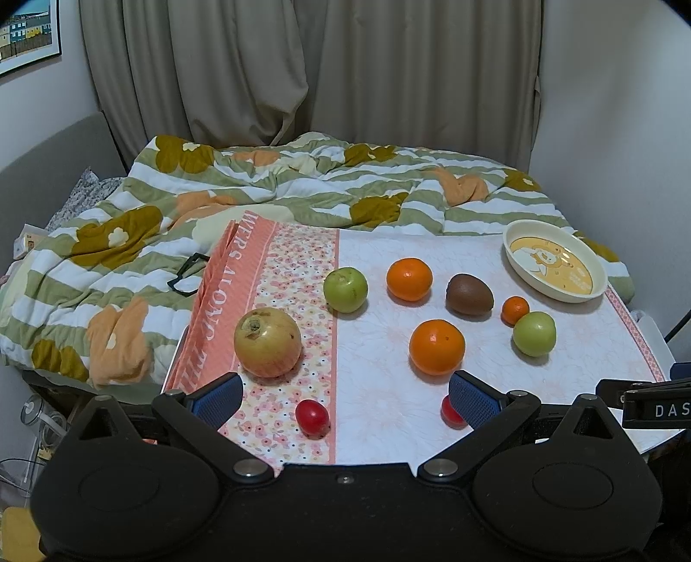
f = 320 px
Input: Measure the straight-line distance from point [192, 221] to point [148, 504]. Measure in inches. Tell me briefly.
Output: The real-world distance between point [192, 221] and point [148, 504] is approximately 36.1 inches.
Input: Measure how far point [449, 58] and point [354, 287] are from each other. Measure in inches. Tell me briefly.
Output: In the real scene, point [449, 58] and point [354, 287] are separated by 54.0 inches, point to point.
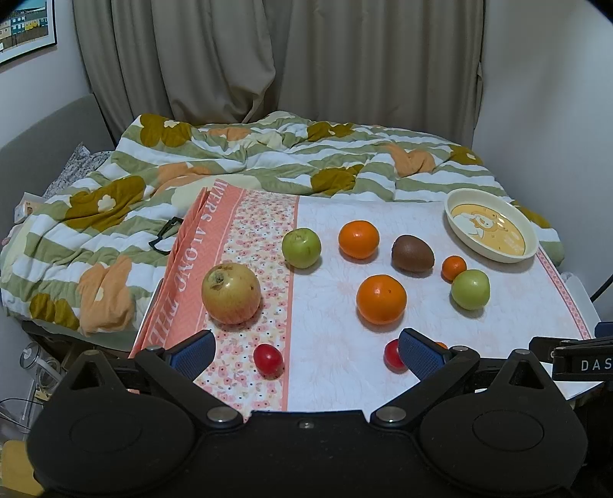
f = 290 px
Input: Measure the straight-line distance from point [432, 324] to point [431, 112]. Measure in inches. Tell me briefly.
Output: The real-world distance between point [432, 324] and point [431, 112] is approximately 59.5 inches.
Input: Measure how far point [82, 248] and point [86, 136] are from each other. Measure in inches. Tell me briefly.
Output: In the real scene, point [82, 248] and point [86, 136] are separated by 33.8 inches, point to point.
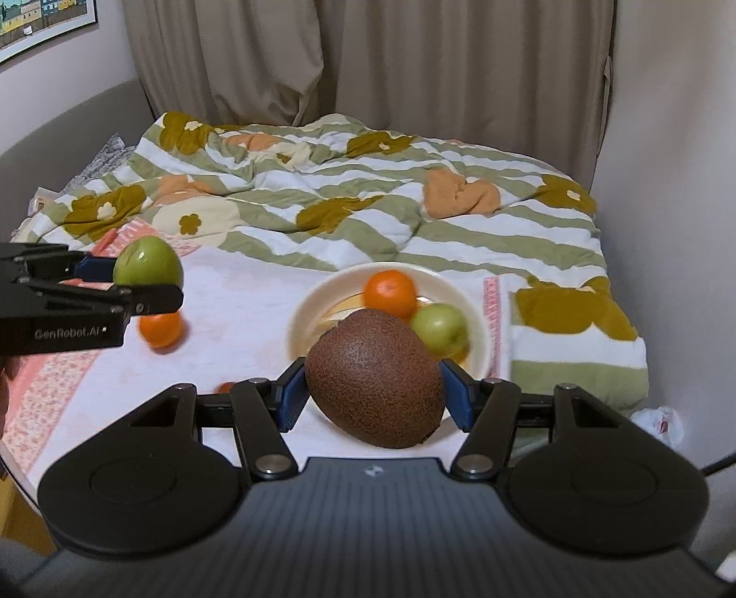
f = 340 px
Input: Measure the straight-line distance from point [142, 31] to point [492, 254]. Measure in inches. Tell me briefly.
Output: The real-world distance between point [142, 31] and point [492, 254] is approximately 73.6 inches.
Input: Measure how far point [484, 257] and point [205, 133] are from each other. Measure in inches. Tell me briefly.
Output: In the real scene, point [484, 257] and point [205, 133] are separated by 39.8 inches, point to point.
